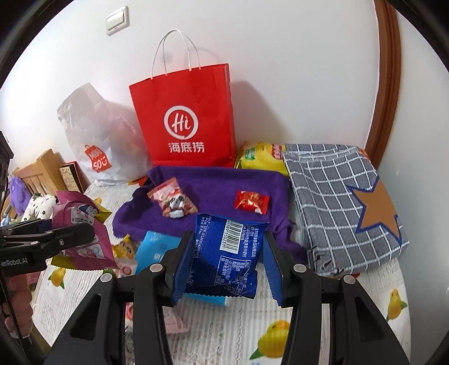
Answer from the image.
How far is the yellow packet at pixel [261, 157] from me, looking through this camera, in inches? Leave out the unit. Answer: 17
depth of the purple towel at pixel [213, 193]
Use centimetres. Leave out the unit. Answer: 40
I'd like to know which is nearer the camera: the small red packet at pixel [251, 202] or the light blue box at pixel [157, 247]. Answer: light blue box
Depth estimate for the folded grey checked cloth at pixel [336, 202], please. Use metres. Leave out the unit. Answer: 0.32
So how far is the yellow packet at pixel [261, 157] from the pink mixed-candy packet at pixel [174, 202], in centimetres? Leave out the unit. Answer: 24
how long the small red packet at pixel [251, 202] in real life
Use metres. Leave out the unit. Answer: 0.07
